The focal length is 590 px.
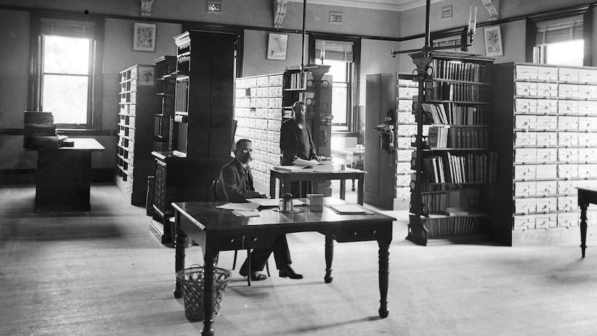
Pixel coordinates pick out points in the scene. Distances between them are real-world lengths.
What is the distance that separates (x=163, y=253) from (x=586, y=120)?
5291 mm

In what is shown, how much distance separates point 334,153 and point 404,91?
10.7ft

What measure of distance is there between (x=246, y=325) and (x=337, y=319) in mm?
650

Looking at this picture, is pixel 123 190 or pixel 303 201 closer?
pixel 303 201

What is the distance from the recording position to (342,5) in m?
13.3

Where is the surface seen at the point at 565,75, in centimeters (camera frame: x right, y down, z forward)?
(321, -112, 714)

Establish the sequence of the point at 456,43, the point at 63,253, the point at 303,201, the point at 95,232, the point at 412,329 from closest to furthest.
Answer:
1. the point at 412,329
2. the point at 303,201
3. the point at 63,253
4. the point at 95,232
5. the point at 456,43

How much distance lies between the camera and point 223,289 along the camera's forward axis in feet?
13.5

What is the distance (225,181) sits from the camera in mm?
4969

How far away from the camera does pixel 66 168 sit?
8.45 m

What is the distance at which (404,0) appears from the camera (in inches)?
527

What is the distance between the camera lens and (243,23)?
40.9 feet

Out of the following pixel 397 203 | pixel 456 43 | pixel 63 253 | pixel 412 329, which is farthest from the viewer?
pixel 456 43

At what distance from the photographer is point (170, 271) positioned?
5352 mm

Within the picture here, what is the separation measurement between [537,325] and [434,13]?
31.4ft

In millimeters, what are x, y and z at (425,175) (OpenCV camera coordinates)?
(1491, 89, 6969)

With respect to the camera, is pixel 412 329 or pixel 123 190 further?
pixel 123 190

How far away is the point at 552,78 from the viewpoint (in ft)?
23.2

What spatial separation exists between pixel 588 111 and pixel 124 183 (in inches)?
286

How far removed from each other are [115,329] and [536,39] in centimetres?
875

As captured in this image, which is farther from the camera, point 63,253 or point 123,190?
point 123,190

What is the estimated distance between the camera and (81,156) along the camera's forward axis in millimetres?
8500

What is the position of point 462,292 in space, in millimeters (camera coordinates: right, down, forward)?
(1354, 1031, 4910)
